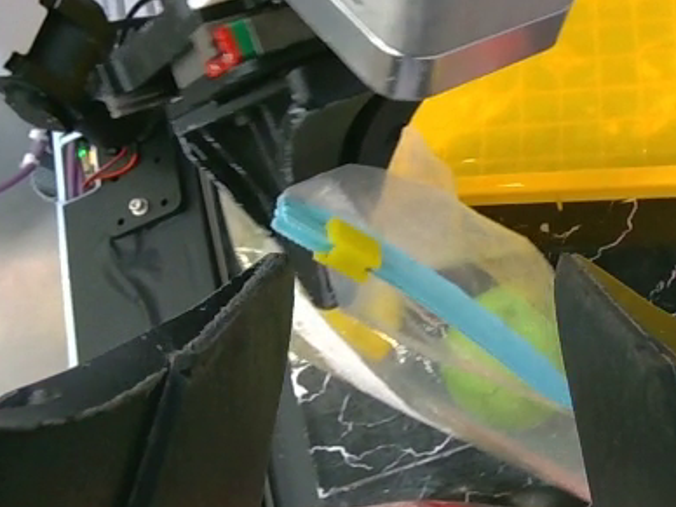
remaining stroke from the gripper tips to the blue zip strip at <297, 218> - 0.022 m
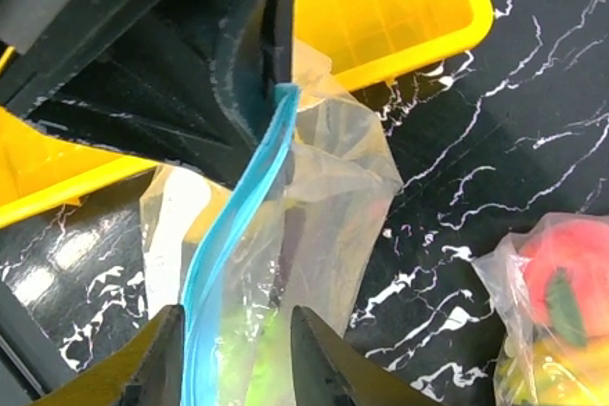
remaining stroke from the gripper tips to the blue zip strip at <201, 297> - 0.009 m
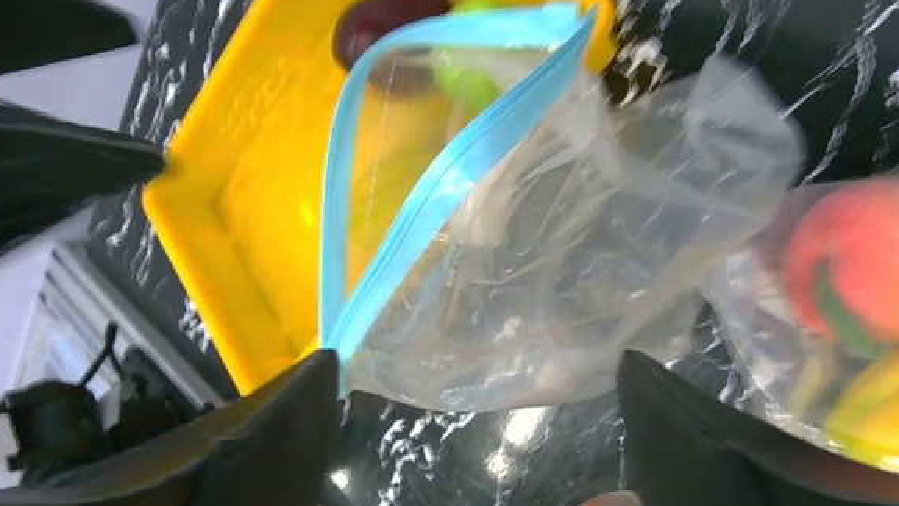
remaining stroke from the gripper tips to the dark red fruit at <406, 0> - 0.314 m
